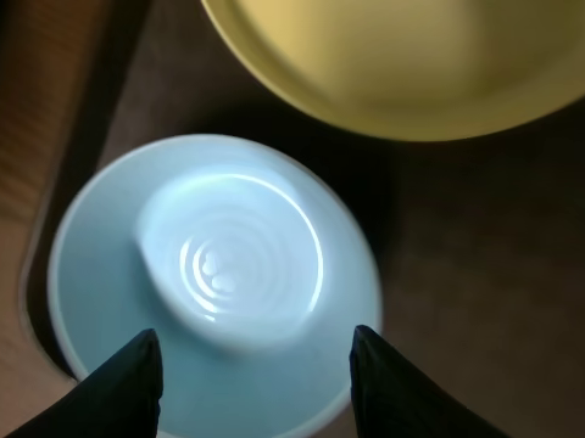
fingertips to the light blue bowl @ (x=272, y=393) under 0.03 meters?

No

